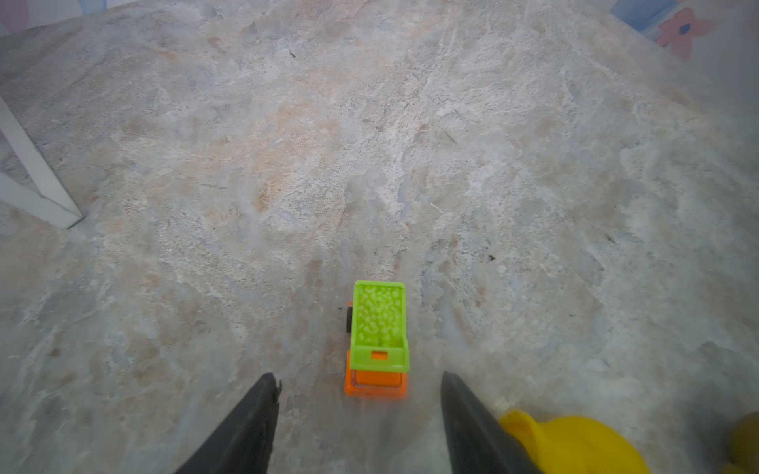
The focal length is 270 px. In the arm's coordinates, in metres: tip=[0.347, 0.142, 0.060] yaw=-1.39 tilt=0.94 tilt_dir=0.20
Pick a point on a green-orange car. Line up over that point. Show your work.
Green-orange car: pixel (378, 324)
Where the gripper would land: (358, 386)
Gap right in the picture ≈ 0.009 m
Gap up in the picture ≈ 0.024 m
Picture right, in the arm's axes = (cos(yaw), sin(yaw)) = (cos(-1.39), sin(-1.39)) = (0.180, -0.984)
Picture up, in the arm's axes = (-sin(yaw), cos(yaw)) = (0.984, 0.180)
Move = gap right · picture right + gap up · picture up = 0.009 · (0.180, -0.984) + 0.024 · (0.984, 0.180) = (0.025, -0.005) m
Goal = tip + move = (0.347, 0.142) + (0.025, -0.005) = (0.372, 0.137) m
Length of the move = √(0.025² + (-0.005)²) = 0.025 m
Lined up already (within 0.02 m)? 0.025 ≥ 0.02, so no
